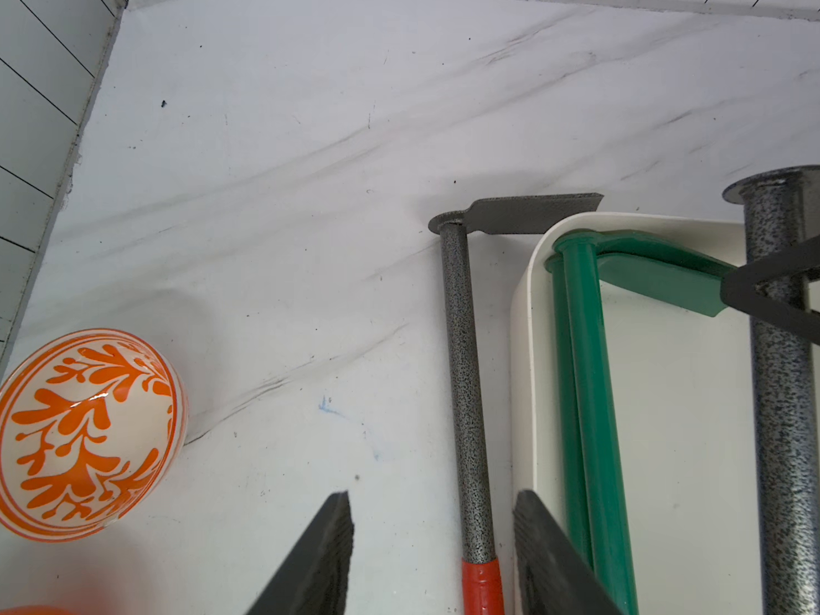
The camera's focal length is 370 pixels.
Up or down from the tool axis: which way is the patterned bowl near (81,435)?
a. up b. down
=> b
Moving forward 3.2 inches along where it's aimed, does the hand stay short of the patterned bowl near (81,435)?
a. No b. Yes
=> b
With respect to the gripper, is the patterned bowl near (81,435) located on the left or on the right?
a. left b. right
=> a
